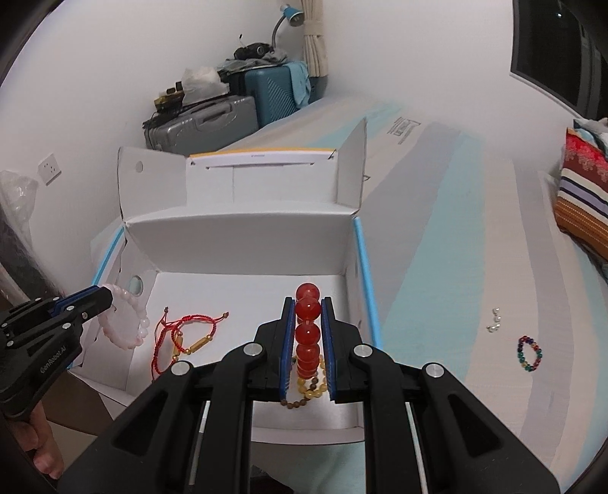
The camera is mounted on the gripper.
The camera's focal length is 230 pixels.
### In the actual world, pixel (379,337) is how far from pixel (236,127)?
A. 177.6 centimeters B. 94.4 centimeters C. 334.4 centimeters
B

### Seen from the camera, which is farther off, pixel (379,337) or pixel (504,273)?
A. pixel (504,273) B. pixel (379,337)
A

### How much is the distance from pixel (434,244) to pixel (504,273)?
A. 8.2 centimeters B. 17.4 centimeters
B

